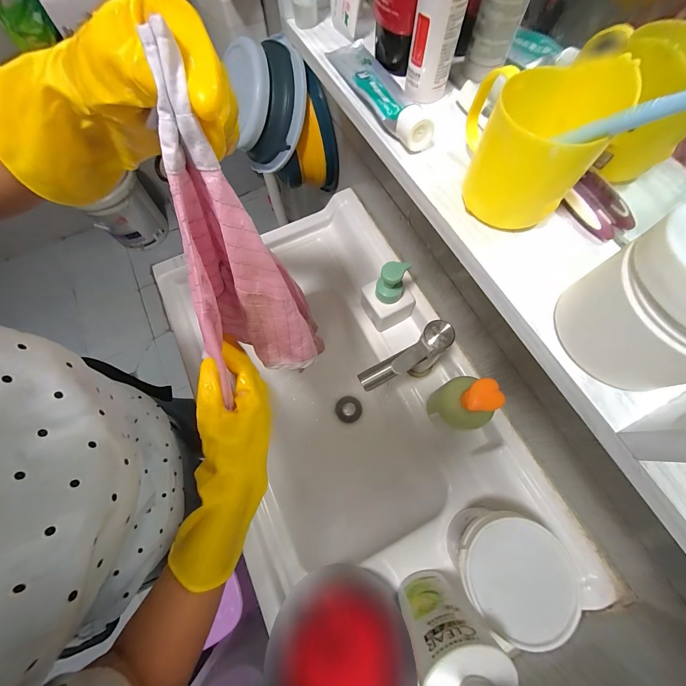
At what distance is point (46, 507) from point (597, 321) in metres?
0.359

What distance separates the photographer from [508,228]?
217 mm

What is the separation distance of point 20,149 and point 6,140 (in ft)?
0.033

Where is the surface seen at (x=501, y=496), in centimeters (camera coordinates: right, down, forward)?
(24.6, 23.9, 44.9)

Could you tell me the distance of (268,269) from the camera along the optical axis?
0.818 feet

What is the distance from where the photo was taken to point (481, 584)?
338 millimetres

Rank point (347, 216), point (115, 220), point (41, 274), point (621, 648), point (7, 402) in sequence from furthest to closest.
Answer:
point (41, 274)
point (115, 220)
point (347, 216)
point (621, 648)
point (7, 402)

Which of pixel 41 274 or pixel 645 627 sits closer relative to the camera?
pixel 645 627

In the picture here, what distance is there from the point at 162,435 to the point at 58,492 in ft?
0.770

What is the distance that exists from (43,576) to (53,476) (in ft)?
0.190

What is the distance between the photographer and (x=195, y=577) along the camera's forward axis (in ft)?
0.864

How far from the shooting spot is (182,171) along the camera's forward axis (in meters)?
0.180

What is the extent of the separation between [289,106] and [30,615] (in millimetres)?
744

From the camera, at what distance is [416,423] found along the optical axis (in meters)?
0.591

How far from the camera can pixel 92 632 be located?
0.978 ft

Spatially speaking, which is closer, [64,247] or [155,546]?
[155,546]

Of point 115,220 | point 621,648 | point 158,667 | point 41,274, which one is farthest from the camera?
point 41,274

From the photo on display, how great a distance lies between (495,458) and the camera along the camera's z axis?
0.461 metres

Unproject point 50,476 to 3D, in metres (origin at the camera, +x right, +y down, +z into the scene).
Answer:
(-0.198, 0.090, 0.195)

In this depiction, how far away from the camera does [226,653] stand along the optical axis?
2.602ft

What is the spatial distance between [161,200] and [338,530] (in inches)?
67.60

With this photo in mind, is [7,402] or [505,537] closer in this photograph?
[7,402]

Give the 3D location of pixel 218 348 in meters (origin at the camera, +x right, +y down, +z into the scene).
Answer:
(-0.115, 0.005, 0.266)
